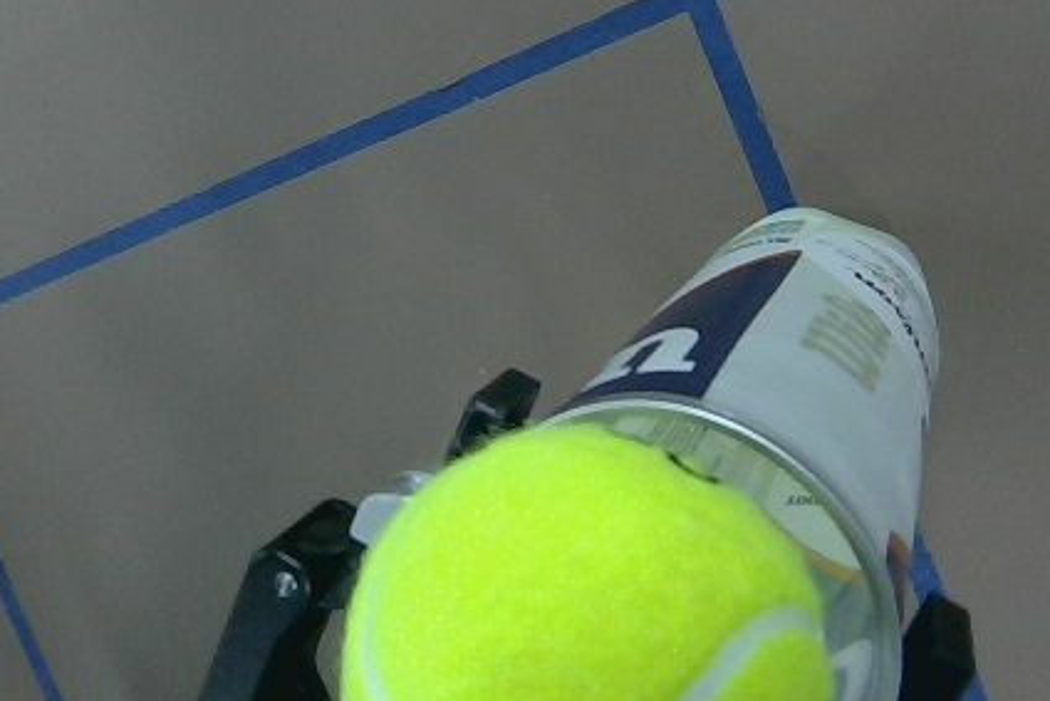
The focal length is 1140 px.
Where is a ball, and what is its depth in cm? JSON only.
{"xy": [580, 615], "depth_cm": 13.4}
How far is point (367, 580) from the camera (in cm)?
15.1
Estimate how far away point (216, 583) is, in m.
0.490
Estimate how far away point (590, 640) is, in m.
0.133
